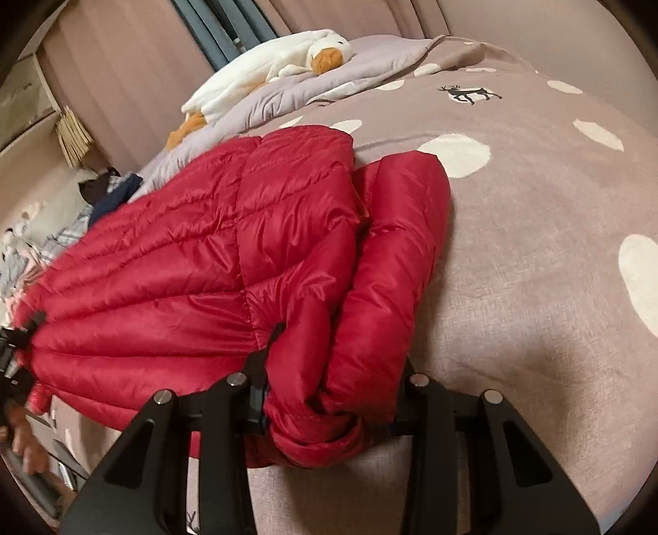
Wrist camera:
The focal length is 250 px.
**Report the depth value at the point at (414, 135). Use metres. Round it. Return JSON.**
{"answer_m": 0.22}

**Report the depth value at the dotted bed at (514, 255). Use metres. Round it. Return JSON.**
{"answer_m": 0.11}

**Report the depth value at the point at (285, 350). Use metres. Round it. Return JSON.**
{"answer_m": 0.07}

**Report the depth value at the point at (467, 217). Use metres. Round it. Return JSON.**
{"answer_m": 0.13}

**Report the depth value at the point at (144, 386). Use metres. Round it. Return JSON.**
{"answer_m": 0.09}

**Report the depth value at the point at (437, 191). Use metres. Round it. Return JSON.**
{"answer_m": 0.12}

